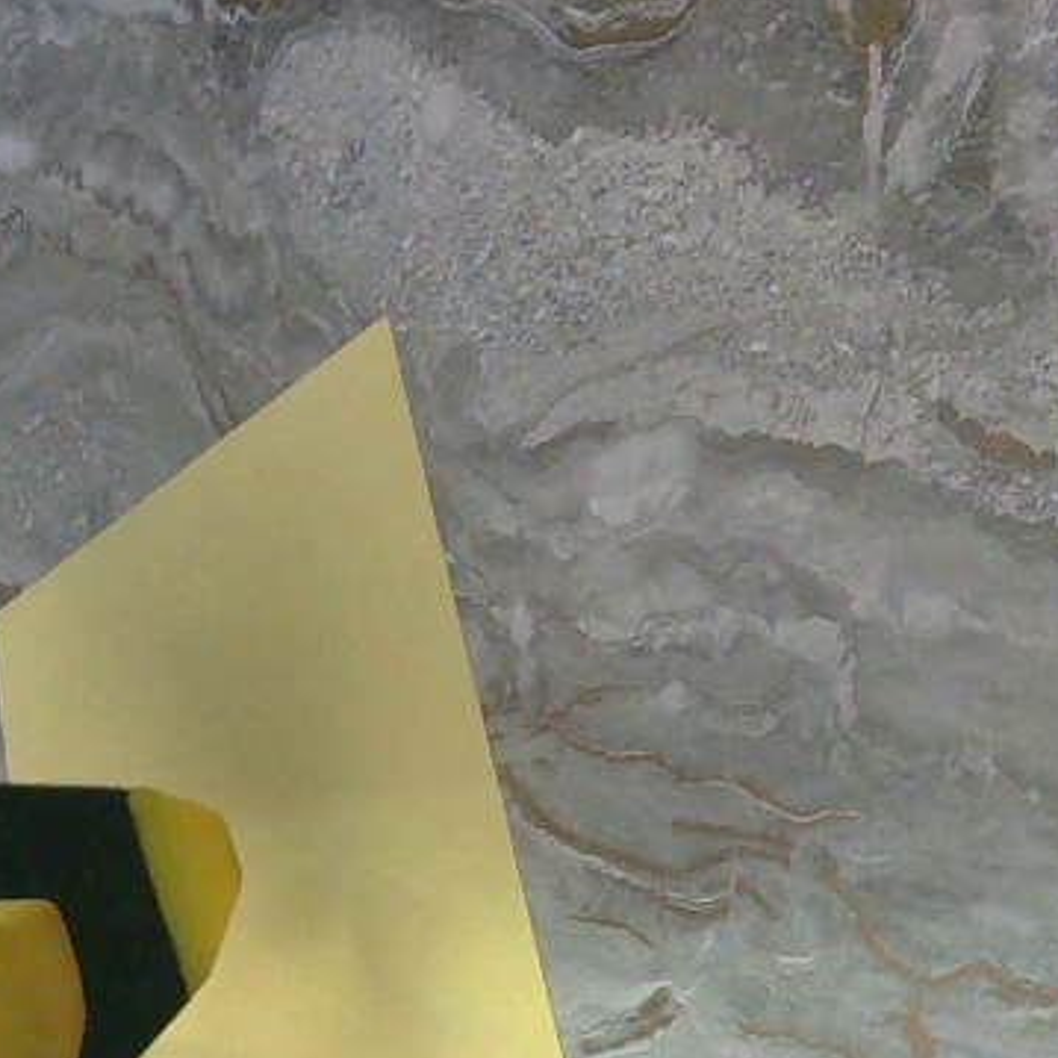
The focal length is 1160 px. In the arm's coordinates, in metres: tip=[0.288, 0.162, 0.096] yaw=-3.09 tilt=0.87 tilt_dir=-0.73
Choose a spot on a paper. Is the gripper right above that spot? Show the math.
Paper: pixel (249, 649)
Going straight down, the gripper lands at: (1021, 830)
Error right in the picture ≈ -0.177 m
Error up in the picture ≈ 0.028 m
Picture right, in the arm's axes = (cos(yaw), sin(yaw)) = (cos(-3.09), sin(-3.09)) = (-0.999, -0.052)
Picture up, in the arm's axes = (-sin(yaw), cos(yaw)) = (0.052, -0.999)
Move = error right × picture right + error up × picture up = -0.177 × (-0.999, -0.052) + 0.028 × (0.052, -0.999) = (0.178, -0.019) m
Goal = tip + move = (0.288, 0.162) + (0.178, -0.019) = (0.466, 0.143) m
Distance to move = √(0.178² + (-0.019)²) = 0.179 m
Lined up (within 0.02 m)? 0.179 ≥ 0.02, so no
